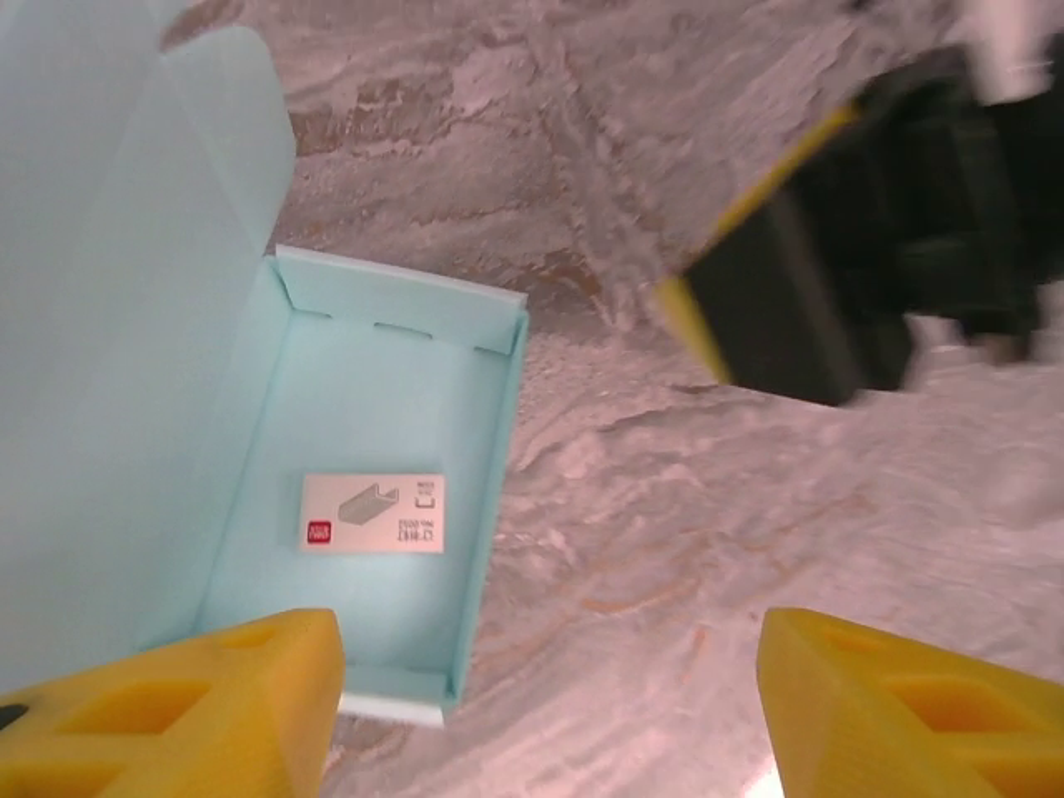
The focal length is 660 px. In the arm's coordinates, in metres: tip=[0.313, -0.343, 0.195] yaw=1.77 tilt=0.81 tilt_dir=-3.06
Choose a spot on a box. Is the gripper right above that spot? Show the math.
Box: at (187, 373)
Going straight down, the gripper lands at: (495, 642)
Gap right in the image ≈ -0.103 m
Gap up in the image ≈ 0.079 m
Image right, in the arm's axes = (cos(yaw), sin(yaw)) = (cos(1.77), sin(1.77)) = (-0.198, 0.980)
Image up, in the arm's axes = (-sin(yaw), cos(yaw)) = (-0.980, -0.198)
Move = gap right × image right + gap up × image up = -0.103 × (-0.198, 0.980) + 0.079 × (-0.980, -0.198) = (-0.057, -0.117) m
Target = tip + move = (0.313, -0.343) + (-0.057, -0.117) = (0.256, -0.460) m
Length of the move = √((-0.057)² + (-0.117)²) = 0.130 m
Lined up (within 0.02 m)? 0.130 ≥ 0.02, so no
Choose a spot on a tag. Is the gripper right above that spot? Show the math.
Tag: at (356, 514)
Going straight down, the gripper lands at: (495, 642)
Gap right in the image ≈ -0.055 m
Gap up in the image ≈ 0.046 m
Image right, in the arm's axes = (cos(yaw), sin(yaw)) = (cos(1.77), sin(1.77)) = (-0.198, 0.980)
Image up, in the arm's axes = (-sin(yaw), cos(yaw)) = (-0.980, -0.198)
Move = gap right × image right + gap up × image up = -0.055 × (-0.198, 0.980) + 0.046 × (-0.980, -0.198) = (-0.034, -0.063) m
Target = tip + move = (0.313, -0.343) + (-0.034, -0.063) = (0.279, -0.406) m
Length of the move = √((-0.034)² + (-0.063)²) = 0.072 m
Lined up (within 0.02 m)? 0.072 ≥ 0.02, so no
